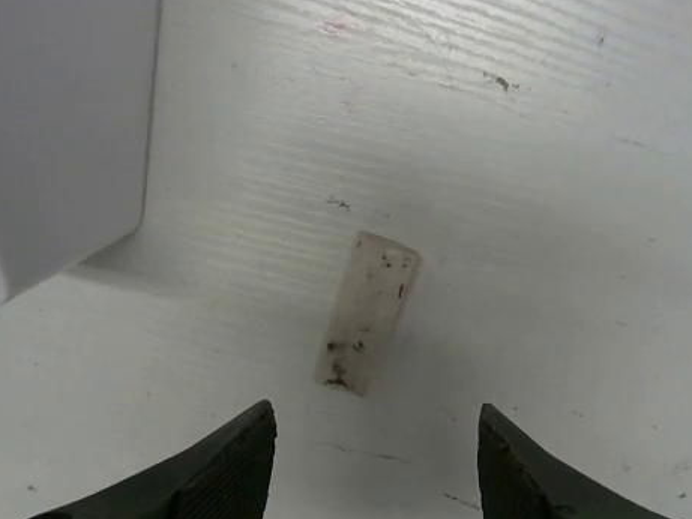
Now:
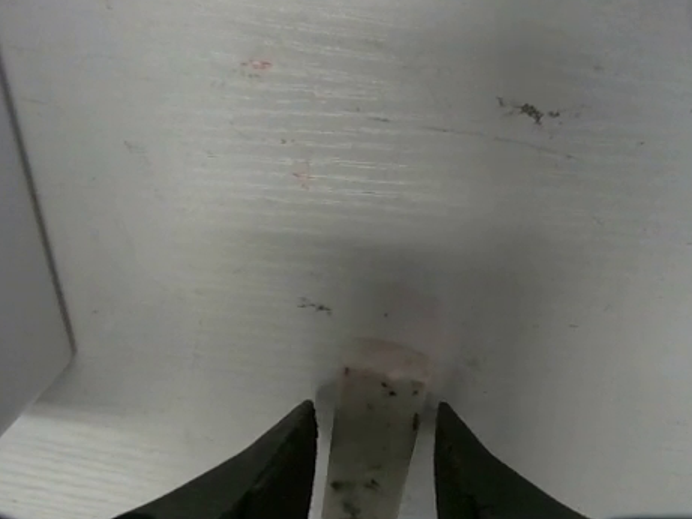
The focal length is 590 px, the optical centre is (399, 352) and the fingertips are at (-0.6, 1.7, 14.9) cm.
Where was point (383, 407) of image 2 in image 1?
[380, 276]
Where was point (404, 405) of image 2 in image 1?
[395, 276]
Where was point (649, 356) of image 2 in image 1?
[563, 266]
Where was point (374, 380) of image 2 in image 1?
[377, 253]
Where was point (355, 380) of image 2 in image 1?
[363, 252]
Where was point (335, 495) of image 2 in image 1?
[328, 356]
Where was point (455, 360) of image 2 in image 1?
[432, 256]
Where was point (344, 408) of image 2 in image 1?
[350, 275]
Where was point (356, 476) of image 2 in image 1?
[348, 337]
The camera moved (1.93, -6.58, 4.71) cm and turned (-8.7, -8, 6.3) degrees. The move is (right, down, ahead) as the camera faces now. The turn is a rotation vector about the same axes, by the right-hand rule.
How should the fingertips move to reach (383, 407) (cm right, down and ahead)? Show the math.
In image 1: (380, 276)
Lens distortion: small
Corrected for the turn = (380, 276) rotated by (8.7, 8, -6.3) degrees = (450, 180)
Parallax in y = 180 - 407 = -227 px
Pixels from centre = 180 - 352 = -172 px
Depth = (focal length · move down - pixels from centre · move ahead) / parallax = (590 · (-6.58) - (-172) · 4.71) / (-227) = (-3882.2 - (-810.12)) / (-227) = -3072.08 / (-227) = 13.5 cm
Right of the camera = (x - centre x) · depth / focal length = (383 - 399) · 13.5 / 590 = -0.4 cm
Down from the camera = (y - centre y) · depth / focal length = (407 - 352) · 13.5 / 590 = 1.3 cm
From the fingertips = (right, down, depth) - fingertips = (-0.4, 1.3, 13.5) - (-0.6, 1.7, 14.9) = (0.2, -0.4, -1.4) cm
Between the fingers? maybe
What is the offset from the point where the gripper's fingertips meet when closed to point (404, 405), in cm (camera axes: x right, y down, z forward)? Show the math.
In image 1: (395, 276)
Lens distortion: small
Corrected for the turn = (395, 276) rotated by (8.7, 8, -6.3) degrees = (465, 178)
Parallax in y = 178 - 405 = -227 px
Pixels from centre = 178 - 352 = -174 px
Depth = (focal length · move down - pixels from centre · move ahead) / parallax = (590 · (-6.58) - (-174) · 4.71) / (-227) = (-3882.2 - (-819.54)) / (-227) = -3062.66 / (-227) = 13.5 cm
Right of the camera = (x - centre x) · depth / focal length = (404 - 399) · 13.5 / 590 = 0.1 cm
Down from the camera = (y - centre y) · depth / focal length = (405 - 352) · 13.5 / 590 = 1.2 cm
From the fingertips = (right, down, depth) - fingertips = (0.1, 1.2, 13.5) - (-0.6, 1.7, 14.9) = (0.7, -0.5, -1.4) cm
Between the fingers? maybe
